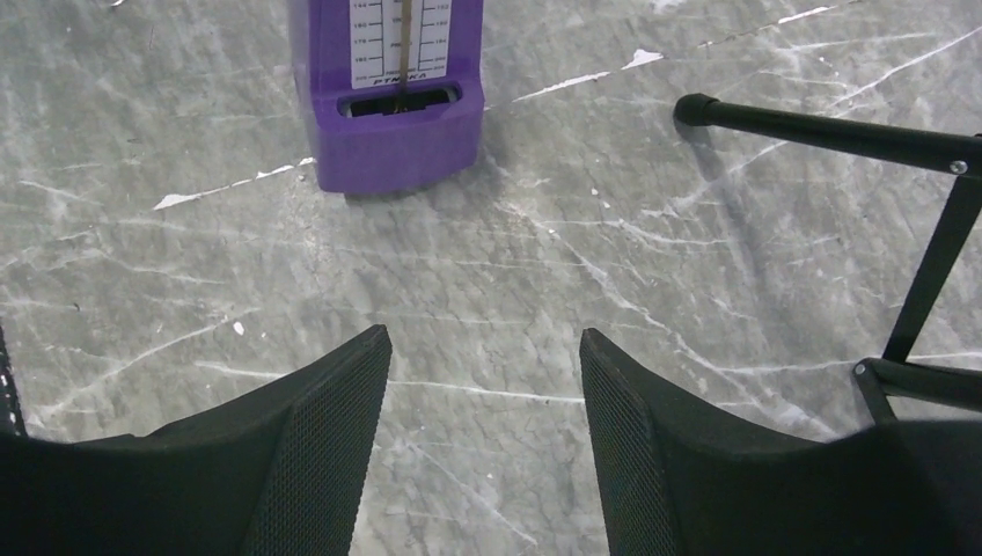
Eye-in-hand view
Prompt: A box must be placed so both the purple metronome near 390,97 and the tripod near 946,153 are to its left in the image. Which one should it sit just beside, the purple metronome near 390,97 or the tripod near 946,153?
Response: The tripod

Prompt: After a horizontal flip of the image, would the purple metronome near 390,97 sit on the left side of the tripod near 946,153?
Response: No

